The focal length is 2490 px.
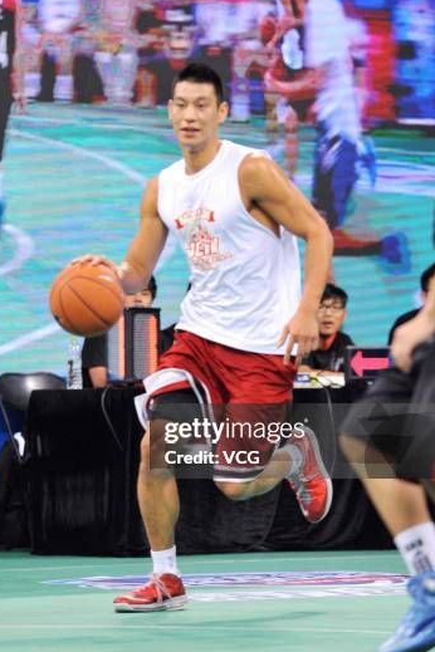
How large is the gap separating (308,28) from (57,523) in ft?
16.9

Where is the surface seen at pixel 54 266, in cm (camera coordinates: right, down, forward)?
(-115, -42, 1763)

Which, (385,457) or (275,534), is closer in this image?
(385,457)

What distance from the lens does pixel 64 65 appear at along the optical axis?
58.7ft

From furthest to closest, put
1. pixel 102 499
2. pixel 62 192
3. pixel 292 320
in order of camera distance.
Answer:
pixel 62 192 > pixel 102 499 > pixel 292 320

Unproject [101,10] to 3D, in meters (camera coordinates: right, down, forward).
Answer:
(-0.84, -2.29, 18.04)

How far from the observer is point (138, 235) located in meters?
10.2

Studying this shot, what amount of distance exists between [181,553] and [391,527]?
8.56 metres

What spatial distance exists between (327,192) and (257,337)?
348 inches

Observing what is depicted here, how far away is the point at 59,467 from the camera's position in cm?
1550

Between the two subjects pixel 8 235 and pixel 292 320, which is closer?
pixel 292 320

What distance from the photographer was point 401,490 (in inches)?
252

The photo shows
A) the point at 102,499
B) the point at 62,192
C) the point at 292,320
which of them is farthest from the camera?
the point at 62,192

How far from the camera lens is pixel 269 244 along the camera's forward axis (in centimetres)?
1004

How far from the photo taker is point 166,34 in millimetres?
18327

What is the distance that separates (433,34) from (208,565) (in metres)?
6.86

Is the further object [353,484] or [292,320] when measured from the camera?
[353,484]

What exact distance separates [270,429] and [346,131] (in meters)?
9.10

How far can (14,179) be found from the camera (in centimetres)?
1759

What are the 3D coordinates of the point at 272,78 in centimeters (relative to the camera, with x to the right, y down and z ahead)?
(41, -186, 1871)

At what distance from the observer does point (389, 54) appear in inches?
752

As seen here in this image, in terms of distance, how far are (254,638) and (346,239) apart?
35.4 ft

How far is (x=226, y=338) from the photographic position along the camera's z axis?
9.91m
